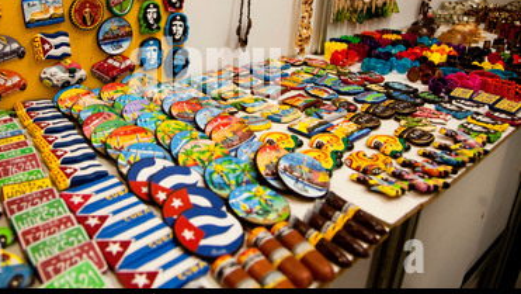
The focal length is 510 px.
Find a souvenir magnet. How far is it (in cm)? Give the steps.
Position in the image: (208, 232)
Endpoints: (173, 227), (243, 238)
Apparent size = √((243 - 173)² + (238 - 227)²) = 71 px
True size ≈ 7.7 cm
Distance = focal length × true size / apparent size = 510 × 7.7 / 71 = 55.3 cm
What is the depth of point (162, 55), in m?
0.965
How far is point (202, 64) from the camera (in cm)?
104.6
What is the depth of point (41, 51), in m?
0.808
